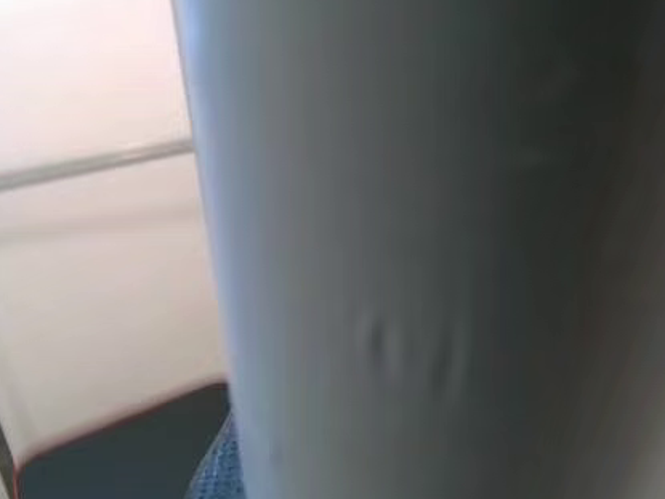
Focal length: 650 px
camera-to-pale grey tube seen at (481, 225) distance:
6.5 cm
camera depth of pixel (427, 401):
7.2 cm
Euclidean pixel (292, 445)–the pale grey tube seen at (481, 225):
3.8 cm
